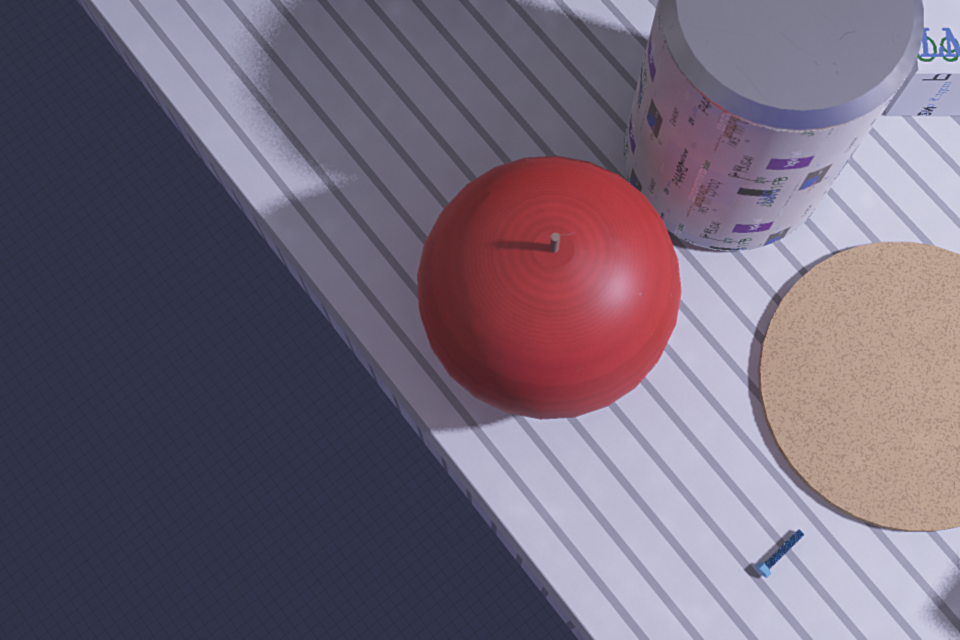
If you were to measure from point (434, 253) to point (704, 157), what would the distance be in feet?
0.283

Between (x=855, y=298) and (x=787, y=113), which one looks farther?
(x=855, y=298)

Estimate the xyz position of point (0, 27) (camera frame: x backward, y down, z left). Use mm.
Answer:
(-1371, -317, 519)

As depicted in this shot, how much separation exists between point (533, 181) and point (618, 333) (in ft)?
0.172

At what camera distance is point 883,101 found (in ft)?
1.140

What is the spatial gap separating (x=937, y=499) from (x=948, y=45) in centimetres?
15.3

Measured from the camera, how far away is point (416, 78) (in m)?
0.467

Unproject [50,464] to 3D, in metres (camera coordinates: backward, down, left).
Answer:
(-1.241, 0.142, 0.421)

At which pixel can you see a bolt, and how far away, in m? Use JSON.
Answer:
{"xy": [779, 554], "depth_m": 0.416}

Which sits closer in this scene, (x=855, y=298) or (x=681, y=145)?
(x=681, y=145)

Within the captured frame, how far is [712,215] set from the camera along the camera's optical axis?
41.5cm

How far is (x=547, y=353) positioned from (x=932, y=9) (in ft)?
0.624

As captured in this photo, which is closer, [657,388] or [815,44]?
[815,44]

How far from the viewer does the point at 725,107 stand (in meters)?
0.347

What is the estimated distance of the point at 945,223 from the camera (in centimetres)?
45.0

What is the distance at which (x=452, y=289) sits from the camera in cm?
37.6

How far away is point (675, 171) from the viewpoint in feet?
1.319

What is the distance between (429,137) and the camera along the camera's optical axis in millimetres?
461
